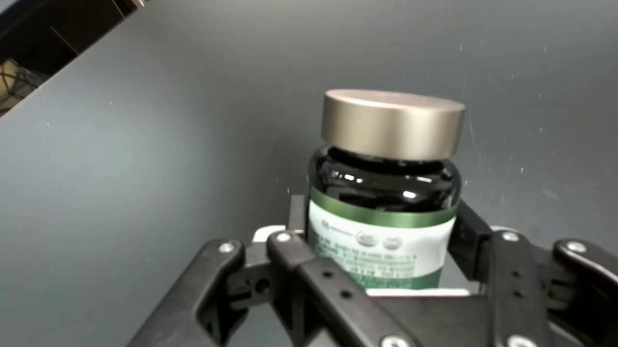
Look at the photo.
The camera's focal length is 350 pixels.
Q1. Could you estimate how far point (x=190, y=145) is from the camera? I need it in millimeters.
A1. 302 millimeters

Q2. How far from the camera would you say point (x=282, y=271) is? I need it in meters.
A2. 0.109 meters

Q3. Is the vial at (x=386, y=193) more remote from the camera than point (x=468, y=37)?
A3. no

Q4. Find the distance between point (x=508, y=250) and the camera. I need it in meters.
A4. 0.112 meters

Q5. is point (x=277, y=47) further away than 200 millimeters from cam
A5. yes

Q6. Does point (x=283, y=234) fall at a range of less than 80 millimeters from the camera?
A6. no

